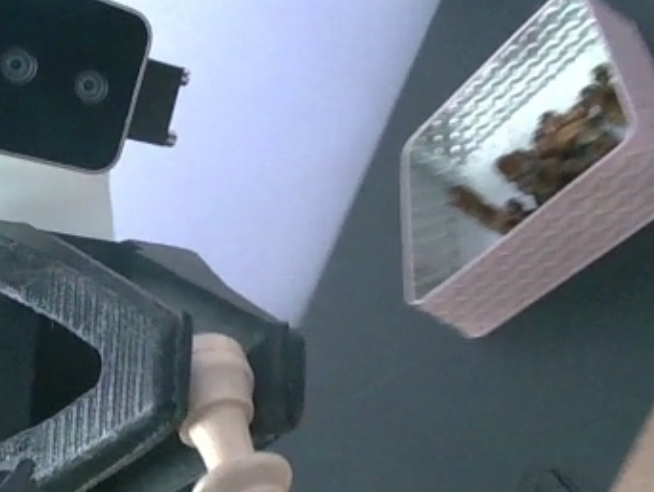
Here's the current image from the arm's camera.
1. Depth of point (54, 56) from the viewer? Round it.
17 cm
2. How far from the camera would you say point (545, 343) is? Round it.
43 cm
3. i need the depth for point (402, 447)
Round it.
50 cm
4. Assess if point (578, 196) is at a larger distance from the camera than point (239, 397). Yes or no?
Yes
